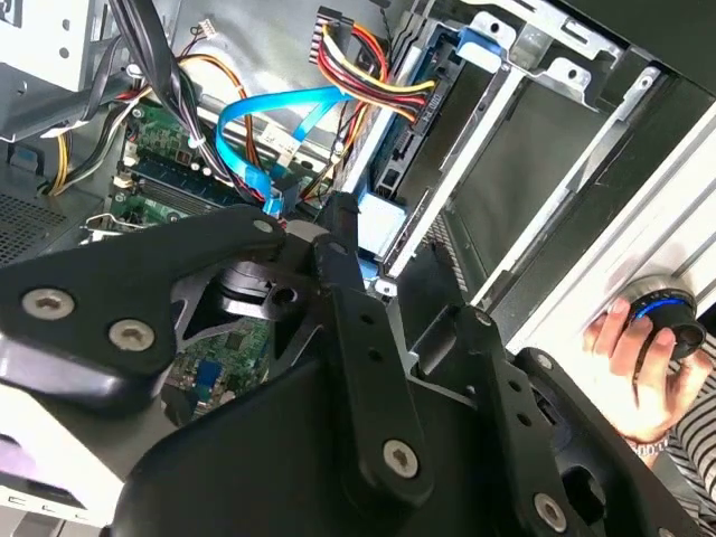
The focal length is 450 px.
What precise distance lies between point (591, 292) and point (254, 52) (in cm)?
35.9

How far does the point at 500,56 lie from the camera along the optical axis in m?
0.164

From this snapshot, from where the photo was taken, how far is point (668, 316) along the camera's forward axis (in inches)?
14.89

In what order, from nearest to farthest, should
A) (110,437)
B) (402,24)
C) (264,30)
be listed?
(110,437), (402,24), (264,30)

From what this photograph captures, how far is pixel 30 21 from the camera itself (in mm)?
159

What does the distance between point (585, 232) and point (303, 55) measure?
0.226 metres

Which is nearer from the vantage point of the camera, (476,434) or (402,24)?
(476,434)

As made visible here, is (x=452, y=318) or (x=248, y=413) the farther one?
(x=452, y=318)

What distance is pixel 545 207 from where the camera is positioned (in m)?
0.189

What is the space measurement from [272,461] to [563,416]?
7.2cm

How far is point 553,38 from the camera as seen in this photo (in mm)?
169

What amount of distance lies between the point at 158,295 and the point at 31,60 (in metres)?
0.151

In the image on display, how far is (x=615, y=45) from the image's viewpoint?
0.155 m

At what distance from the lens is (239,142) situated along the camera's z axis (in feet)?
1.093

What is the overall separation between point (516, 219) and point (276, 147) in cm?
15.5

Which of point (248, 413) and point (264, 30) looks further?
point (264, 30)

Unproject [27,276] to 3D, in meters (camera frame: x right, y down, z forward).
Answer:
(-0.049, 0.002, 0.066)

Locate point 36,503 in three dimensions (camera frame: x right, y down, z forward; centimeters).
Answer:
(-22.2, 16.5, 30.5)

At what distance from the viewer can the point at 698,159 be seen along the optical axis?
1.145 feet

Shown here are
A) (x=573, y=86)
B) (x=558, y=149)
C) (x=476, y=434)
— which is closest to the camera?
(x=476, y=434)

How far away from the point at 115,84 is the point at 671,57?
28.8 cm

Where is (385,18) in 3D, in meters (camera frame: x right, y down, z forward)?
(0.020, -0.166, 0.294)

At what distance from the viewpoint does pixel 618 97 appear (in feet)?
0.536
